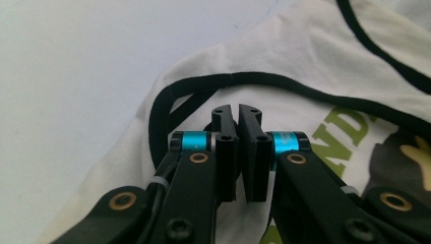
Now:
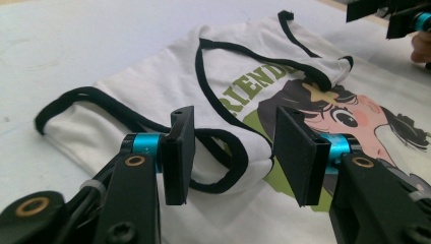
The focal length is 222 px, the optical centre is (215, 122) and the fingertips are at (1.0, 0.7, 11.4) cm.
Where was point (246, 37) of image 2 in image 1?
[286, 54]
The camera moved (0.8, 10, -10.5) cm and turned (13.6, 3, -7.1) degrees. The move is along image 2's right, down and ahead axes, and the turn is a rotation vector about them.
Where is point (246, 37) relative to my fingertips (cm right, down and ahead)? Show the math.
In image 1: (286, 54)
Lens distortion: small
Without the rotation = (286, 54) rotated by (-13.6, -3, 7.1) degrees = (275, 117)
Disparity in y = 117 − 37 = 80 px
Pixels from centre = 117 − 122 = -5 px
Depth = (focal length × move down − pixels from centre × move ahead) / disparity = (222 × 10 − (-5) × (-10.5)) / 80 = (2220 − 52.5) / 80 = 2167.5 / 80 = 27.1 cm
Right of the camera = (x − centre x) × depth / focal length = (246 − 215) × 27.1 / 222 = 3.8 cm
Down from the camera = (y − centre y) × depth / focal length = (37 − 122) × 27.1 / 222 = -10.4 cm
Offset = (right, down, depth) − fingertips = (3.8, -10.4, 27.1) − (1.0, 0.7, 11.4) = (2.8, -11.1, 15.7) cm
Is that point where the fingertips would close? no
